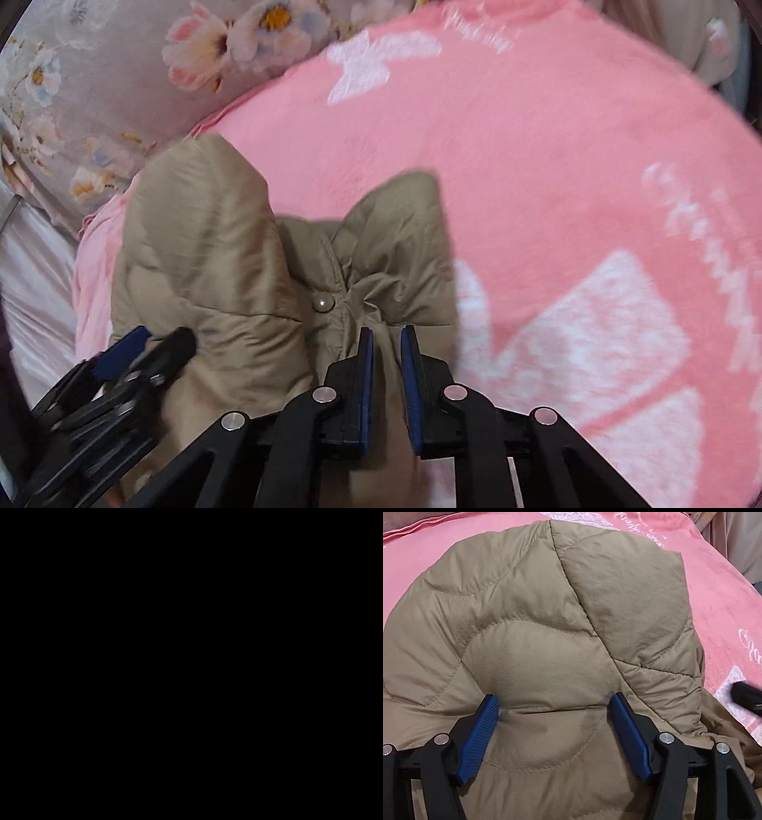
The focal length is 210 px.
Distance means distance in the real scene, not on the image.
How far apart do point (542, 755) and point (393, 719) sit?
98 mm

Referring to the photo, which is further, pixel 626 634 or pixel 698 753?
pixel 626 634

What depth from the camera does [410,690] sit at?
10.2 centimetres

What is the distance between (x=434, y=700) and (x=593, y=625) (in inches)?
4.14

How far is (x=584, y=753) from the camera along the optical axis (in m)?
0.099

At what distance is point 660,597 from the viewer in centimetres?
11.7

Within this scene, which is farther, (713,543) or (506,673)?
(713,543)

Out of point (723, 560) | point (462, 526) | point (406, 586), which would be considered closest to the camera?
point (406, 586)

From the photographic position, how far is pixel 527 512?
0.476 meters

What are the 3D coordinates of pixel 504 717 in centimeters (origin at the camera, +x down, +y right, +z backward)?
(3.0, -3.8, -11.3)

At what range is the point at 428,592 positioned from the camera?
0.110 m

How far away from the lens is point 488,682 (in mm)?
111

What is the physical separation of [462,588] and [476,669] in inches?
2.06

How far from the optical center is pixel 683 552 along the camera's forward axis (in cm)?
46.4

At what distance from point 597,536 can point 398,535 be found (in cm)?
67.0

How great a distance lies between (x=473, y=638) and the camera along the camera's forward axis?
11.2 centimetres

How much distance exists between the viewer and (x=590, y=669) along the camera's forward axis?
0.113 metres

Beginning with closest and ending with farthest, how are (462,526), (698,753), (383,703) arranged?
(698,753) → (383,703) → (462,526)

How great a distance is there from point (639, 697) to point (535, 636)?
0.069 meters

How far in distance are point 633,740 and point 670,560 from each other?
0.386 ft

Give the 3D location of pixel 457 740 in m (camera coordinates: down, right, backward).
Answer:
(0.031, -0.044, -0.070)

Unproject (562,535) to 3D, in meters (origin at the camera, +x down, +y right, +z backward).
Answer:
(-0.084, -0.005, -0.115)

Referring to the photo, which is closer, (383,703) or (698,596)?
(383,703)
